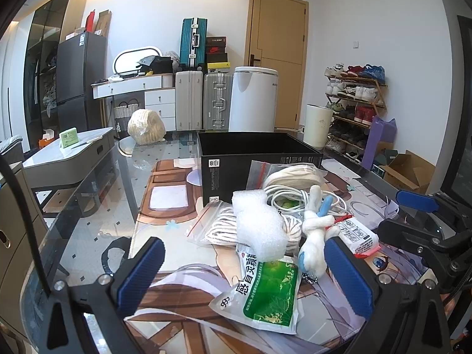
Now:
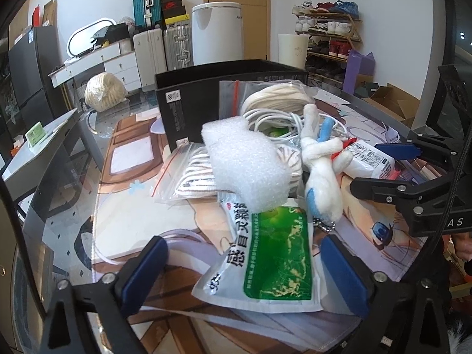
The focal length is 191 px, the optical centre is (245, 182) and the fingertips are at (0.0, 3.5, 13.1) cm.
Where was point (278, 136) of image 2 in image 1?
[289, 208]
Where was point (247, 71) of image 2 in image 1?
[273, 151]
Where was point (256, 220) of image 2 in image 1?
[260, 267]
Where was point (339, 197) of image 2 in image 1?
[323, 260]
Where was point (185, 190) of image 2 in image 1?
[213, 238]
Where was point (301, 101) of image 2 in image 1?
[311, 181]
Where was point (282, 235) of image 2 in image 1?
[277, 280]
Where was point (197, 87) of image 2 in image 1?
[233, 159]
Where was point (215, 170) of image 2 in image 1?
[239, 229]
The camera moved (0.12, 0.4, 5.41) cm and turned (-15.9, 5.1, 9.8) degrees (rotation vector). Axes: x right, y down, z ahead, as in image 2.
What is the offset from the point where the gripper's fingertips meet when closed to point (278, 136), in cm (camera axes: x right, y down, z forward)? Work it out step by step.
In image 1: (289, 208)
Lens distortion: too large to triangulate
Estimated depth ~ 17.9 cm
Right of the camera = (x - centre x) * depth / focal length = (278 - 245) * 17.9 / 191 = 3.1 cm
Down from the camera = (y - centre y) * depth / focal length = (136 - 182) * 17.9 / 191 = -4.3 cm
Offset = (right, down, depth) - fingertips = (3.1, -4.3, 17.9) - (0.0, 3.5, 13.1) = (3.1, -7.8, 4.8) cm
Between the fingers? no
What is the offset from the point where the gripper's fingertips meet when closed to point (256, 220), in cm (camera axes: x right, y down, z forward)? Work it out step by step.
In image 1: (260, 267)
Lens distortion: too large to triangulate
Estimated depth ~ 11.8 cm
Right of the camera = (x - centre x) * depth / focal length = (256 - 245) * 11.8 / 191 = 0.7 cm
Down from the camera = (y - centre y) * depth / focal length = (220 - 182) * 11.8 / 191 = 2.3 cm
Offset = (right, down, depth) - fingertips = (0.7, 2.3, 11.8) - (0.0, 3.5, 13.1) = (0.7, -1.2, -1.3) cm
Between the fingers? maybe
